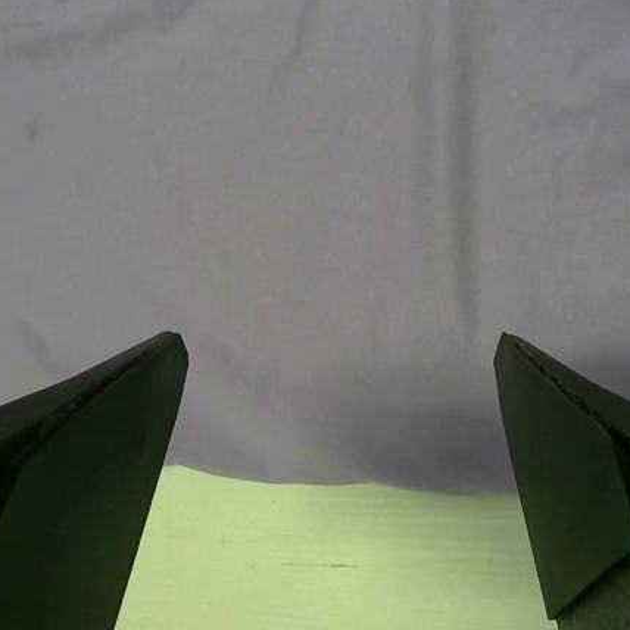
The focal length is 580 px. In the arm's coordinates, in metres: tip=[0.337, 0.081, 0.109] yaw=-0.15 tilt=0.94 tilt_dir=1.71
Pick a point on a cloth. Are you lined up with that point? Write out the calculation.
Cloth: pixel (336, 152)
Spot straight below the gripper: (432, 325)
Error right in the picture ≈ -0.044 m
Error up in the picture ≈ 0.075 m
Picture right, in the arm's axes = (cos(yaw), sin(yaw)) = (cos(-0.15), sin(-0.15)) = (0.989, -0.149)
Picture up, in the arm's axes = (-sin(yaw), cos(yaw)) = (0.149, 0.989)
Move = error right × picture right + error up × picture up = -0.044 × (0.989, -0.149) + 0.075 × (0.149, 0.989) = (-0.032, 0.081) m
New position = tip + move = (0.337, 0.081) + (-0.032, 0.081) = (0.305, 0.162) m
Length of the move = √((-0.032)² + 0.081²) = 0.087 m
Lined up (within 0.02 m)? 0.087 ≥ 0.02, so no
